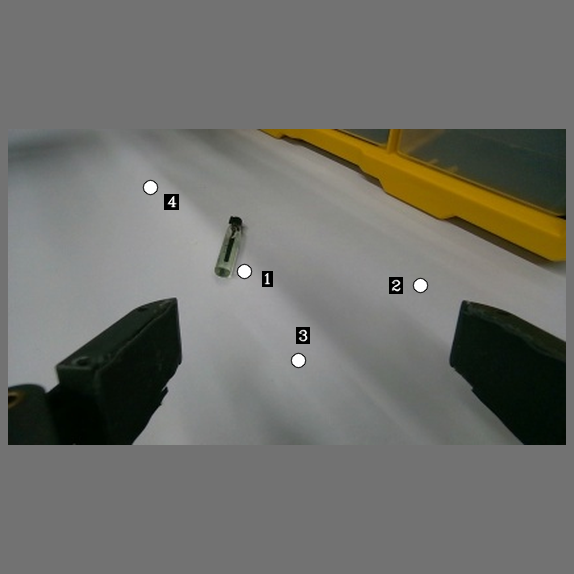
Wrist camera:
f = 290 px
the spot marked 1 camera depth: 7.3 in
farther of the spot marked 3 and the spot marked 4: the spot marked 4
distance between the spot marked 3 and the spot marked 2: 3.3 in
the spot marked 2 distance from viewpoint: 6.5 in
